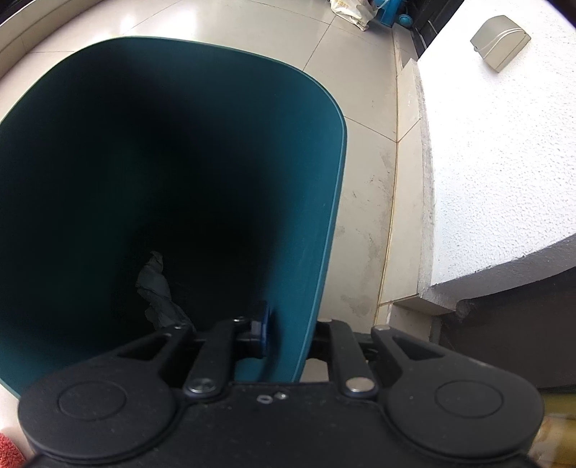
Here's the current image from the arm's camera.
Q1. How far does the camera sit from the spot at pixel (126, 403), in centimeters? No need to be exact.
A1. 4 cm.

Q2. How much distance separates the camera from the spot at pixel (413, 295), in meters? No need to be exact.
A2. 0.37 m.

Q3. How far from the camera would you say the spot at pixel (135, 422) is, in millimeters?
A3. 39 mm.

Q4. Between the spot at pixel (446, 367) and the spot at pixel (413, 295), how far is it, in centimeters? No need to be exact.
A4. 34 cm.

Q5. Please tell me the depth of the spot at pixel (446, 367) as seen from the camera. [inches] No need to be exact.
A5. 2 in.

